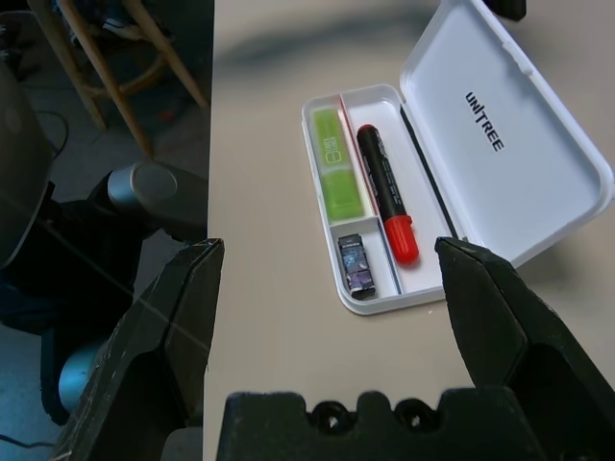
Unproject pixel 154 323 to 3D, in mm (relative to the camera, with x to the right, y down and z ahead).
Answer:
(-32, 20, 83)

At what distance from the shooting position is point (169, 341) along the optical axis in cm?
8.0

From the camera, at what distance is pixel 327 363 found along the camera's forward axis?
235 mm

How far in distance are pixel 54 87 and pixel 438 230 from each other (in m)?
1.951

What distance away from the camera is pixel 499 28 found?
23.1cm

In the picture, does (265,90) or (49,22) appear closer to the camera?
(265,90)

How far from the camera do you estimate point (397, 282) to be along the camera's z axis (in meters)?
0.249

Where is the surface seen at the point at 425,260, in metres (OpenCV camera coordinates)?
(0.083, 0.021, 0.256)

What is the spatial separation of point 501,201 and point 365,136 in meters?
0.118

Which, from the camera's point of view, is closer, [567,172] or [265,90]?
[567,172]

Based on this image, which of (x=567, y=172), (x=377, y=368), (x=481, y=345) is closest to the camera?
(x=481, y=345)

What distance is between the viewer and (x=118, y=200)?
46.5 centimetres

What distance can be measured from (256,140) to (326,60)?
0.398 ft

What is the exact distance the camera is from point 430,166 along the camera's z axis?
0.931ft

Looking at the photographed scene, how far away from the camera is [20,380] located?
862mm

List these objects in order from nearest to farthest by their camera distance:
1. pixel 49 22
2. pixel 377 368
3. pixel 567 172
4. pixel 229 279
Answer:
pixel 567 172
pixel 377 368
pixel 229 279
pixel 49 22

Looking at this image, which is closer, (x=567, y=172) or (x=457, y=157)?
(x=567, y=172)

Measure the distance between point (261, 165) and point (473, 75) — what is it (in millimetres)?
173

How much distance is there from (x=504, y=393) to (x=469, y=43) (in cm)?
26.9

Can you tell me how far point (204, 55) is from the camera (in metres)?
1.588

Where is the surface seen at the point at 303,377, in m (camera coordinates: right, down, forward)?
(0.001, 0.091, 0.232)

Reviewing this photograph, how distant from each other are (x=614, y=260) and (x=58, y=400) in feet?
1.578

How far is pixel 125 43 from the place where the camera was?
4.637 feet
